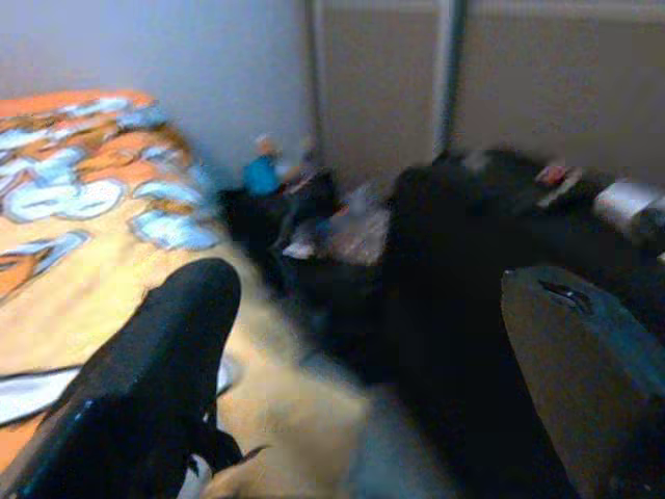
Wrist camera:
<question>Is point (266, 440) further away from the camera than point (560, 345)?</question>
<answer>Yes</answer>
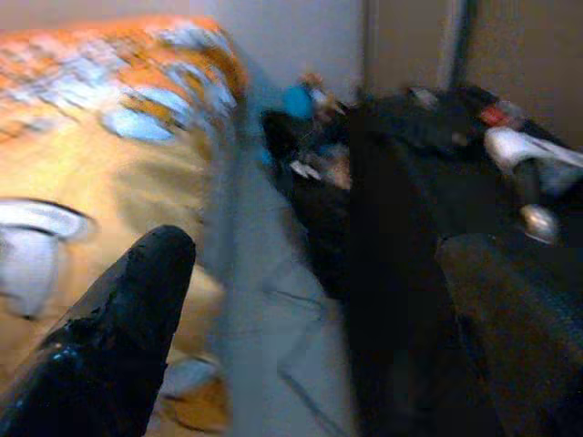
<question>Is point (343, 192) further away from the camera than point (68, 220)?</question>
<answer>Yes</answer>
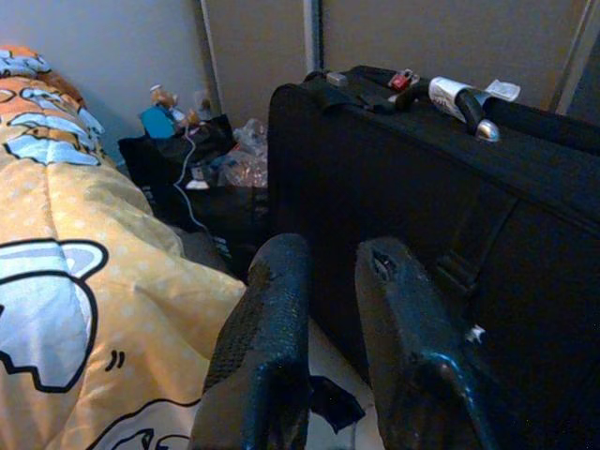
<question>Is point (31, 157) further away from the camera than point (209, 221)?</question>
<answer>No</answer>
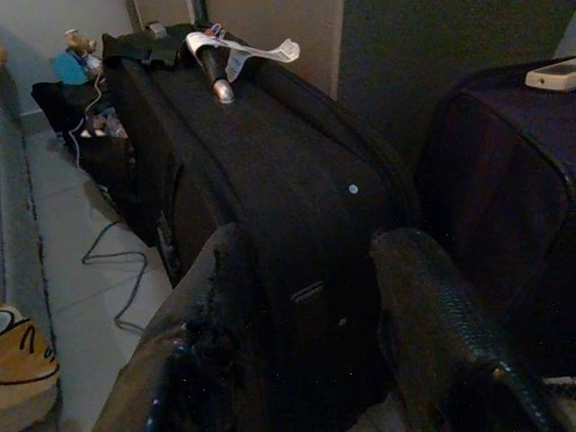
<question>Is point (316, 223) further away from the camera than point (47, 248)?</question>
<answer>No</answer>
